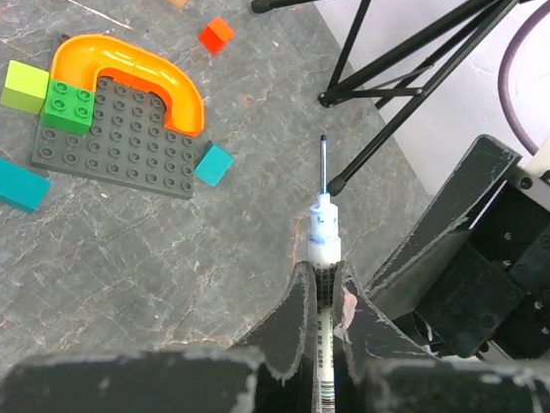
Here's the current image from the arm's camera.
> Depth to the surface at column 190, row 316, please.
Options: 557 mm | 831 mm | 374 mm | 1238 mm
374 mm
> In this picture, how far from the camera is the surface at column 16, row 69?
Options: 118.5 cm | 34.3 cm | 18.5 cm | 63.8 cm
34.3 cm
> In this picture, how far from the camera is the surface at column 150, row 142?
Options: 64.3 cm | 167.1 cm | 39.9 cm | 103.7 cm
39.9 cm
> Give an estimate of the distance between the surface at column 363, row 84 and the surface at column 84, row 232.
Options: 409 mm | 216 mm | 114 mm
409 mm
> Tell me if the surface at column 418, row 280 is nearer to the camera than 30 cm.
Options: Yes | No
Yes
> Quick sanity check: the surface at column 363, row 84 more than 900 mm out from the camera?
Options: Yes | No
No
